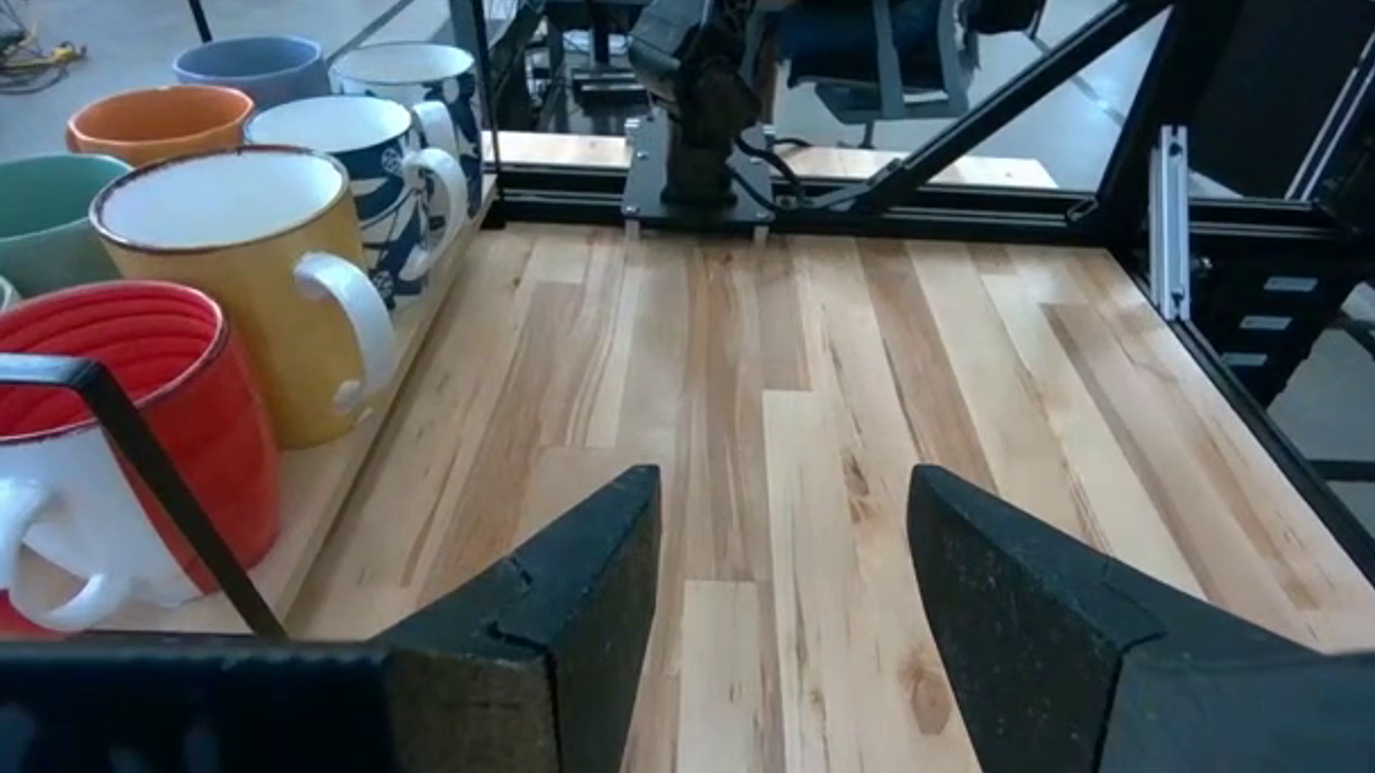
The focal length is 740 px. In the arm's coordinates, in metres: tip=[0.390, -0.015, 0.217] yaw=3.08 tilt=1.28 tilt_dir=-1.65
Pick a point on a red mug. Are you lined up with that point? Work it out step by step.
Red mug: pixel (82, 514)
Spot straight below the gripper: below the picture
Gap right in the picture ~ -0.210 m
Gap up in the picture ~ 0.080 m
Picture right, in the arm's axes = (cos(yaw), sin(yaw)) = (cos(3.08), sin(3.08)) = (-0.998, 0.062)
Picture up, in the arm's axes = (-sin(yaw), cos(yaw)) = (-0.062, -0.998)
Move = gap right * picture right + gap up * picture up = -0.210 * (-0.998, 0.062) + 0.080 * (-0.062, -0.998) = (0.205, -0.093) m
New position = tip + move = (0.390, -0.015) + (0.205, -0.093) = (0.595, -0.108) m
Length of the move = sqrt(0.205**2 + (-0.093)**2) = 0.225 m
Lined up (within 0.02 m)? 0.225 >= 0.02, so no
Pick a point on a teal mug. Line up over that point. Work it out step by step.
Teal mug: pixel (53, 254)
Spot straight below the gripper: below the picture
Gap right in the picture ~ -0.296 m
Gap up in the picture ~ 0.201 m
Picture right, in the arm's axes = (cos(yaw), sin(yaw)) = (cos(3.08), sin(3.08)) = (-0.998, 0.062)
Picture up, in the arm's axes = (-sin(yaw), cos(yaw)) = (-0.062, -0.998)
Move = gap right * picture right + gap up * picture up = -0.296 * (-0.998, 0.062) + 0.201 * (-0.062, -0.998) = (0.283, -0.219) m
New position = tip + move = (0.390, -0.015) + (0.283, -0.219) = (0.673, -0.234) m
Length of the move = sqrt(0.283**2 + (-0.219)**2) = 0.358 m
Lined up before moving (within 0.02 m)? 0.358 >= 0.02, so no
